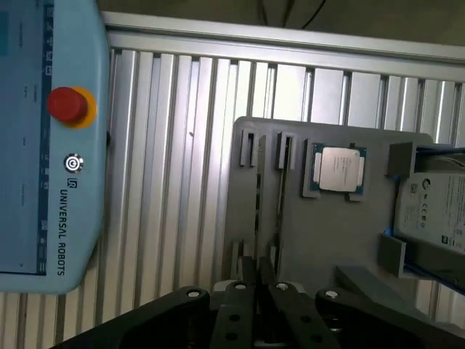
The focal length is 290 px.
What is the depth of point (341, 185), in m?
0.279
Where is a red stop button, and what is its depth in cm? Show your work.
Position in the image: (67, 105)
Edge pixels: (67, 87), (67, 122)
Size in the image = 122 - 87 = 35 px
True size ≈ 2.8 cm
Distance = focal length · true size / size in the image = 290 · 2.8 / 35 = 23.2 cm
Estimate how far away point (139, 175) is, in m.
0.298
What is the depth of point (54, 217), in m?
0.257
